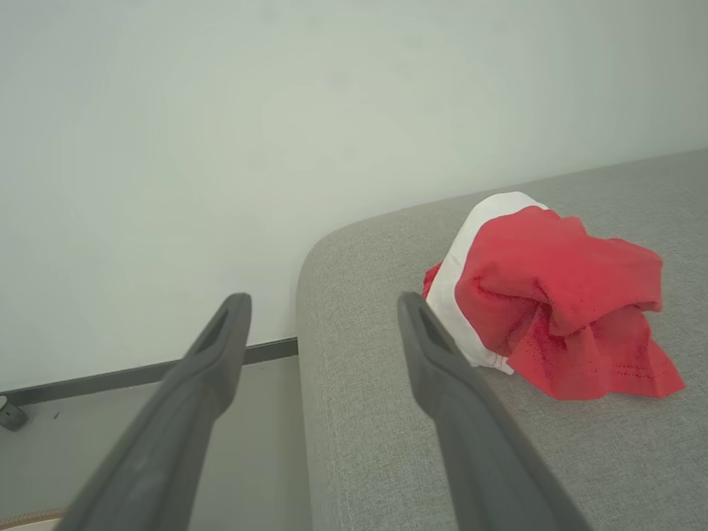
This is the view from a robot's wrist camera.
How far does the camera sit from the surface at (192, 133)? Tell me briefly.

The surface at (192, 133) is at a depth of 50.2 centimetres.

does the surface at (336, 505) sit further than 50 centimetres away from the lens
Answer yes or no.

No

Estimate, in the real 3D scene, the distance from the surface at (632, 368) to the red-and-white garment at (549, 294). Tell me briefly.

The distance separating the surface at (632, 368) and the red-and-white garment at (549, 294) is roughly 10.7 centimetres.

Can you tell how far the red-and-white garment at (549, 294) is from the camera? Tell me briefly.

Measured from the camera, the red-and-white garment at (549, 294) is 18.2 centimetres away.

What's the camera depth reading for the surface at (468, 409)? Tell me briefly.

The surface at (468, 409) appears at a camera distance of 7.1 centimetres.

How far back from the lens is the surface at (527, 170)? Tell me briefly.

In this image, the depth of the surface at (527, 170) is roughly 57.3 centimetres.

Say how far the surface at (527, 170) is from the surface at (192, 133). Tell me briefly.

The surface at (527, 170) and the surface at (192, 133) sit about 48.2 centimetres from each other.

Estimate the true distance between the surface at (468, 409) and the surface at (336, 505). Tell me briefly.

A string stretched from the surface at (468, 409) to the surface at (336, 505) would measure 22.2 centimetres.

